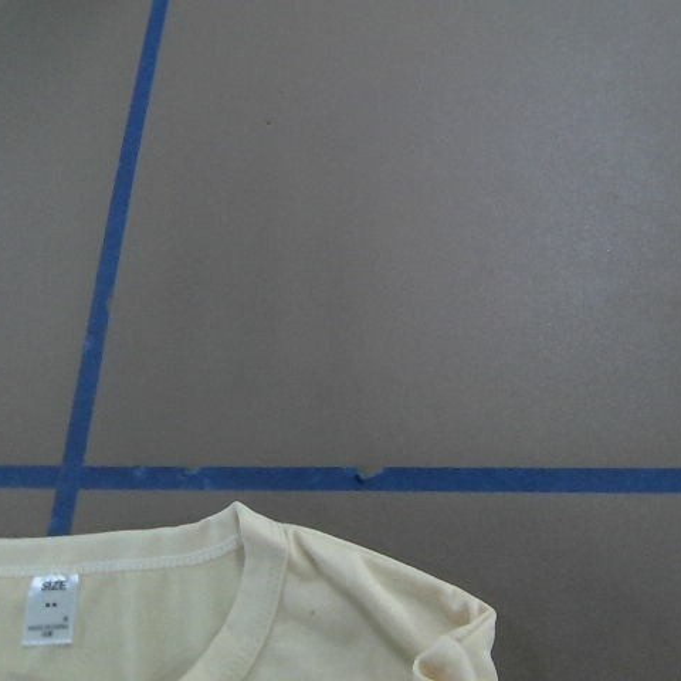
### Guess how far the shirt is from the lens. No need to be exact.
0.25 m

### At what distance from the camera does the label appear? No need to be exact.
0.26 m

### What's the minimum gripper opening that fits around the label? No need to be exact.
0.02 m

